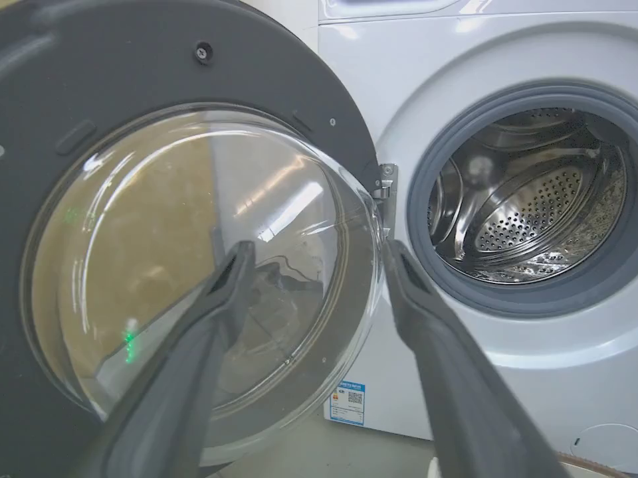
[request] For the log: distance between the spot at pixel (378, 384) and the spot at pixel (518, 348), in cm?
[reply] Just about 24.5 centimeters.
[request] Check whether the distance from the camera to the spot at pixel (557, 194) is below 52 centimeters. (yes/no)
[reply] No
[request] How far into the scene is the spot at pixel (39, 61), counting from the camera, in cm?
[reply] It's about 17.9 centimeters away.
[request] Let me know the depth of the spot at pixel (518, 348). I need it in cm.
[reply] Its depth is about 51.2 centimeters.
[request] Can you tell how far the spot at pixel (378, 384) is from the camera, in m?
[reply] Around 0.596 meters.
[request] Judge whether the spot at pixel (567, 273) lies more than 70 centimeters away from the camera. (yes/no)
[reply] No
